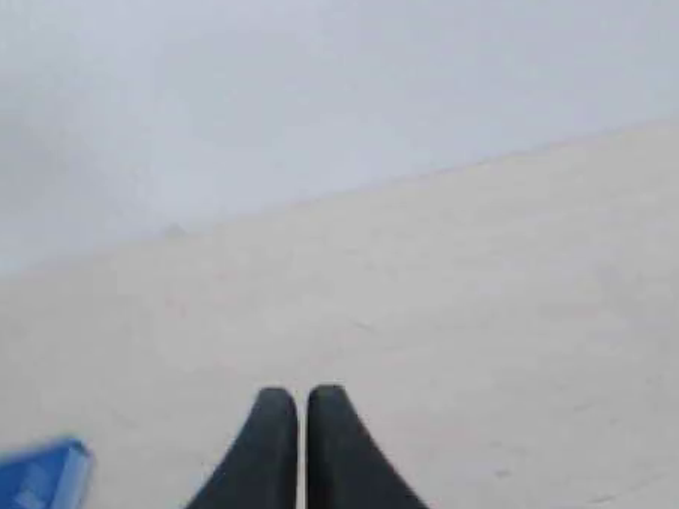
Comparing the spot at (522,239) with the spot at (535,317), the object at greater depth is the spot at (522,239).
The z-distance from the camera to the spot at (150,254) is 0.690 meters.
The distance between the lens and the spot at (609,170) is 0.615 meters.
Of the two, the spot at (107,233) and the spot at (307,269), the one nearest the camera is the spot at (307,269).
The z-distance from the camera to the spot at (152,27) is 0.608 meters.
The spot at (152,27) and the spot at (107,233) are 0.211 meters apart.
